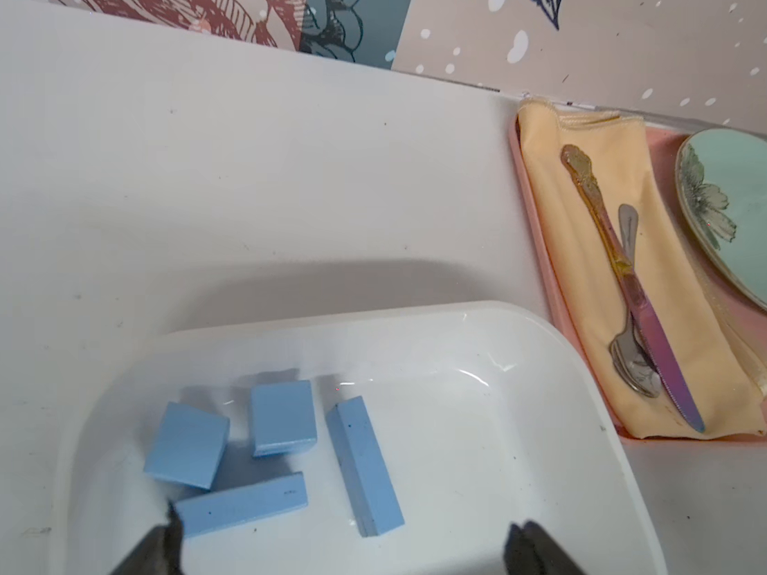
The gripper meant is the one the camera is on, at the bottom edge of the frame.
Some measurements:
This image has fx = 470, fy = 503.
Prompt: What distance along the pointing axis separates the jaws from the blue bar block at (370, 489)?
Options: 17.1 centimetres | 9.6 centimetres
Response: 9.6 centimetres

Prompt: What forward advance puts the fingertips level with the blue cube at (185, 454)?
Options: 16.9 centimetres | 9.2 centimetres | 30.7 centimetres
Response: 9.2 centimetres

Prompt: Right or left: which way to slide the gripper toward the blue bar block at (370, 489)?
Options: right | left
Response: right

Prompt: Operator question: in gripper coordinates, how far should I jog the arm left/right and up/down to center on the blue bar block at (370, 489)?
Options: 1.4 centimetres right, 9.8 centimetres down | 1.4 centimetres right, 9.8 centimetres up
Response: 1.4 centimetres right, 9.8 centimetres down

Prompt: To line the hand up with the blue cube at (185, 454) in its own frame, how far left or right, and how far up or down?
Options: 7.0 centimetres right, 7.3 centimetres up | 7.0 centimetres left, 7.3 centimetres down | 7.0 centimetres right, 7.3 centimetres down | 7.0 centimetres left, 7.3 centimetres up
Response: 7.0 centimetres left, 7.3 centimetres down

